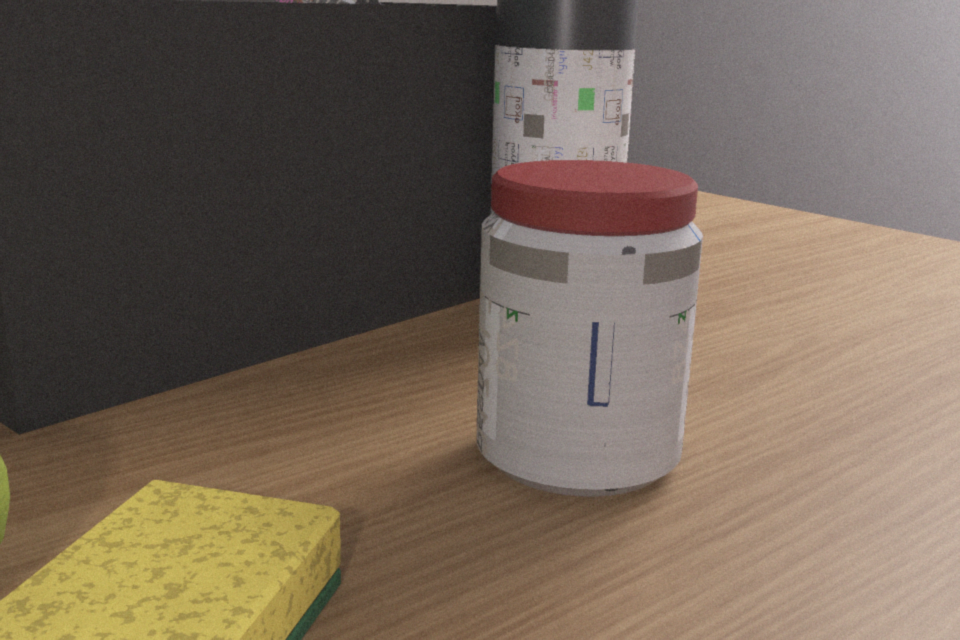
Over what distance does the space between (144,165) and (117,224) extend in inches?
1.08

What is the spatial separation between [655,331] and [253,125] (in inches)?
8.63

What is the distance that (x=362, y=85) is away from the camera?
50.1 cm

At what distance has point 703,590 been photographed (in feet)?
1.019

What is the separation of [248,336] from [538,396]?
0.185 meters

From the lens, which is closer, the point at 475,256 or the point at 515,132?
the point at 515,132

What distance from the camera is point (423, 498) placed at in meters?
0.363

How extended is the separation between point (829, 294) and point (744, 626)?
1.271ft

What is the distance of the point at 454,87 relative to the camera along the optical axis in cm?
55.0

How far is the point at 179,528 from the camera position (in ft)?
0.939

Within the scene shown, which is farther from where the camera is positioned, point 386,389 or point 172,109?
point 386,389

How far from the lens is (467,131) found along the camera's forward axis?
566mm

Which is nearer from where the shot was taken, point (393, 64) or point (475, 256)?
point (393, 64)

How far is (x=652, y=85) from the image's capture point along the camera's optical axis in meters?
4.867

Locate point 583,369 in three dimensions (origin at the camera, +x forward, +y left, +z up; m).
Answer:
(0.346, -0.036, -0.017)

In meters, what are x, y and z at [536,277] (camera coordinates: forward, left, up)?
(0.342, -0.019, 0.015)

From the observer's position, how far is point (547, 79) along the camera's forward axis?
51.7 cm

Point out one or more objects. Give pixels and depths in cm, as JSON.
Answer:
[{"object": "jar", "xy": [586, 323], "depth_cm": 34.1}]
